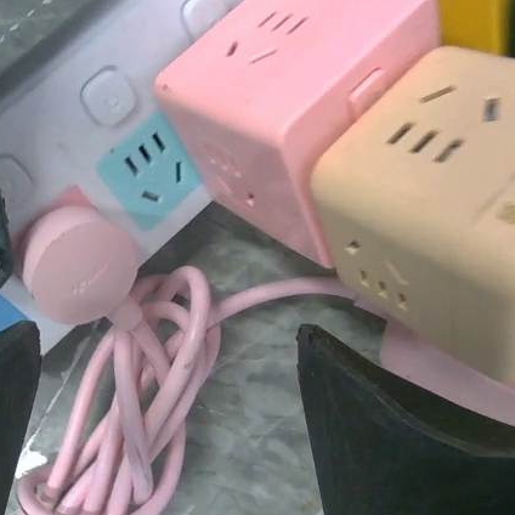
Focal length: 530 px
Approaching the beige cube at (502, 186) to sweep it apart from the pink cube at (295, 95): come at it from the left or right, in camera terms?
Answer: Left.
If the image were wrongly displayed as its mirror image, which way would one look from the teal socket to find the pink cube at (295, 95), right or left?
Answer: Left.
Drawing a vertical line through the beige cube at (502, 186), how many of the teal socket and the beige cube at (502, 186) lie strictly to its right in the picture: none or one?
Answer: None.
Calling sorted(objects, key=lambda o: o.y) on pixel coordinates with y pointing down, which is last, the pink plug or the beige cube at (502, 186)?
Answer: The pink plug.
Is the sign of range_to(the beige cube at (502, 186)) minus range_to(the teal socket) negative or positive?
Answer: Negative.
